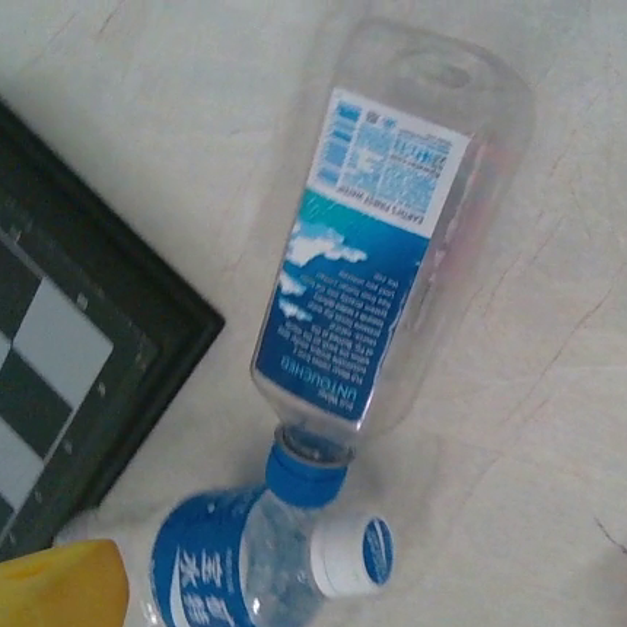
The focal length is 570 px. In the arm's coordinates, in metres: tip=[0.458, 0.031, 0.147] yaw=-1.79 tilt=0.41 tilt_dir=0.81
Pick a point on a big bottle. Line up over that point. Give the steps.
Big bottle: pixel (379, 248)
Where the gripper would land: (518, 363)
Error right in the image ≈ -0.033 m
Error up in the image ≈ 0.045 m
Image right, in the arm's axes = (cos(yaw), sin(yaw)) = (cos(-1.79), sin(-1.79)) = (-0.217, -0.976)
Image up, in the arm's axes = (-sin(yaw), cos(yaw)) = (0.976, -0.217)
Move = error right · image right + error up · image up = -0.033 · (-0.217, -0.976) + 0.045 · (0.976, -0.217) = (0.051, 0.022) m
Goal = tip + move = (0.458, 0.031) + (0.051, 0.022) = (0.509, 0.053) m
Length of the move = √(0.051² + 0.022²) = 0.056 m
Lined up already (within 0.02 m)? 0.056 ≥ 0.02, so no
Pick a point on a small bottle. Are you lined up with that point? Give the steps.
Small bottle: pixel (226, 583)
Where the gripper would land: (518, 363)
Error right in the image ≈ -0.094 m
Error up in the image ≈ -0.076 m
Image right, in the arm's axes = (cos(yaw), sin(yaw)) = (cos(-1.79), sin(-1.79)) = (-0.217, -0.976)
Image up, in the arm's axes = (-sin(yaw), cos(yaw)) = (0.976, -0.217)
Move = error right · image right + error up · image up = -0.094 · (-0.217, -0.976) + (-0.076) · (0.976, -0.217) = (-0.054, 0.108) m
Goal = tip + move = (0.458, 0.031) + (-0.054, 0.108) = (0.404, 0.139) m
Length of the move = √((-0.054)² + 0.108²) = 0.121 m
Lined up (within 0.02 m)? 0.121 ≥ 0.02, so no
